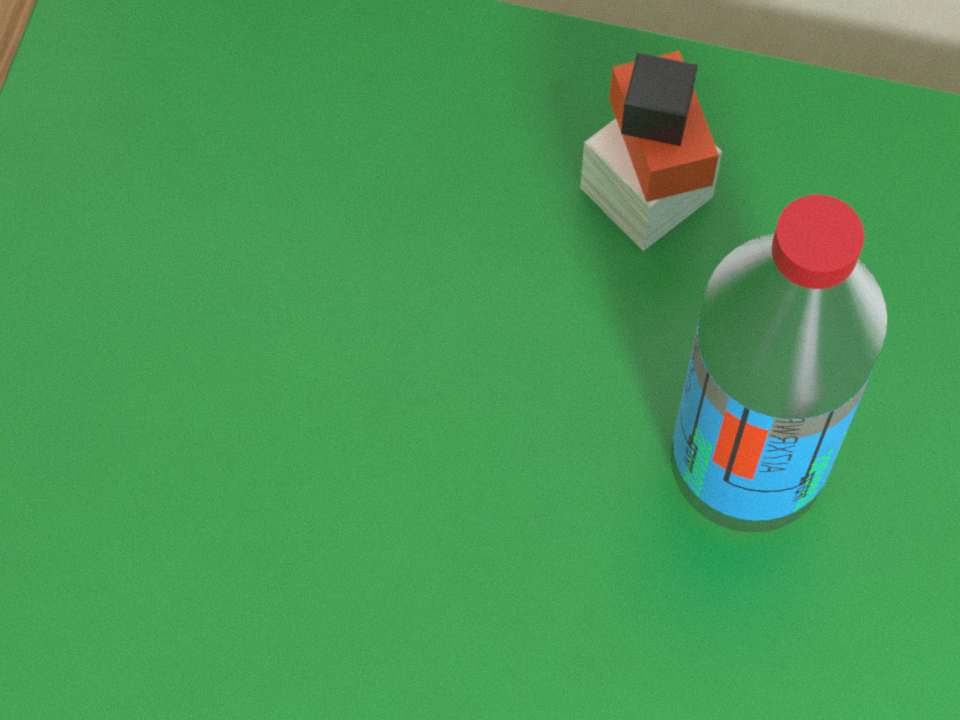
<question>what is distance of pixel (320, 283) to the camera</question>
<answer>From where the picture was taken, pixel (320, 283) is about 36.4 inches away.</answer>
<question>Taking 21 inches as the threshold, is the bottle located at (778, 368) beyond it from the camera? True or false?</question>
<answer>true</answer>
<question>what's the real distance pixel (726, 497) to the bottle located at (778, 368)</question>
<answer>The estimated distance from the bottle located at (778, 368) to pixel (726, 497) is 4.8 inches.</answer>
<question>Estimate how far from the lens the block located at (658, 99) is.</question>
<answer>Looking through the camera, the block located at (658, 99) is about 33.6 inches away.</answer>
<question>Estimate the distance between the camera and pixel (726, 397).</question>
<answer>Pixel (726, 397) has a depth from the camera of 30.3 inches.</answer>
<question>Find the distance between pixel (110, 152) and the camera.</question>
<answer>Pixel (110, 152) has a depth from the camera of 37.6 inches.</answer>
